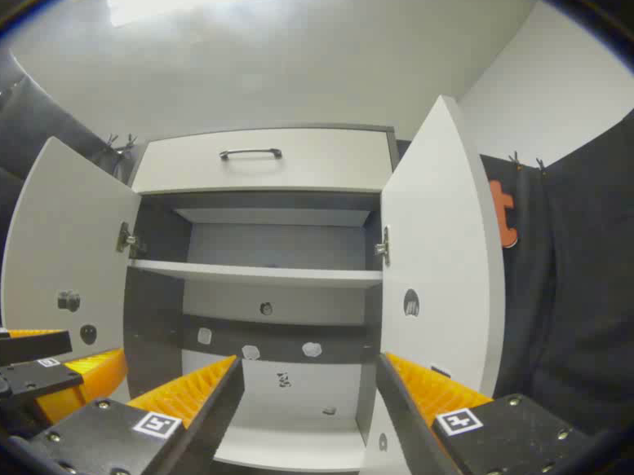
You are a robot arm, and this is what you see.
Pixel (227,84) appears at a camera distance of 1.67 m.
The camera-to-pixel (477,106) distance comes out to 1.56 m.
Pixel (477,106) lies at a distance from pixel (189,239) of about 2.22 m.
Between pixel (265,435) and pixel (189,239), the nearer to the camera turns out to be pixel (265,435).
